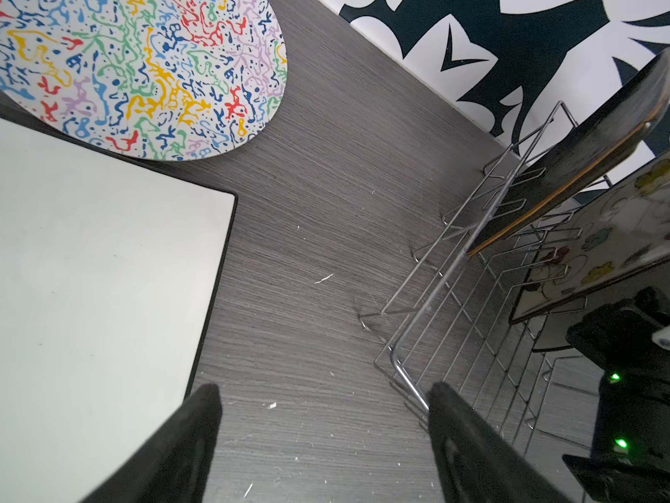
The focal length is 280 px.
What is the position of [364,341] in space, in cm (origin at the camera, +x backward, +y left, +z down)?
(-30.3, -3.1, 8.8)

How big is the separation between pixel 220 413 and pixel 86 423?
6.11 inches

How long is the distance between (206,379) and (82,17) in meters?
0.29

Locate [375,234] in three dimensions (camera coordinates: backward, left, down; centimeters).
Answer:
(-33.7, -4.8, -2.0)

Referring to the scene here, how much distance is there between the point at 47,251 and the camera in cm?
18.5

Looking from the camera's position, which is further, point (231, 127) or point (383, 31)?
point (383, 31)

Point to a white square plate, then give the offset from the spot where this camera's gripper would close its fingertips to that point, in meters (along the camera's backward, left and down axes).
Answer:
(60, 283), offset (-0.090, 0.185, -0.027)

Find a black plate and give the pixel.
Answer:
(587,148)

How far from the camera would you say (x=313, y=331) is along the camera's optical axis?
10.85 inches

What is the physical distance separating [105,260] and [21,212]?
58 mm

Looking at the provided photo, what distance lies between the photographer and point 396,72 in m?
0.41

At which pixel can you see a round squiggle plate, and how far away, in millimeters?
(127,74), 224 millimeters

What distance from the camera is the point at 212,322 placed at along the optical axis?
0.23 metres

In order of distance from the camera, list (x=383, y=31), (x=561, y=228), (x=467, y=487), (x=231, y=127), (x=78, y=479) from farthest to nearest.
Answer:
(x=561, y=228) > (x=383, y=31) > (x=231, y=127) > (x=78, y=479) > (x=467, y=487)

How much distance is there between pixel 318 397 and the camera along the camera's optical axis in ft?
0.87

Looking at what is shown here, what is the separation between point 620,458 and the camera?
19.9 centimetres

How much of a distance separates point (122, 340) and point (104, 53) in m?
0.22

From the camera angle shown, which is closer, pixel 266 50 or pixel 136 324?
pixel 136 324

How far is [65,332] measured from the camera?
18.2 centimetres

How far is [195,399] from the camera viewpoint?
81 millimetres
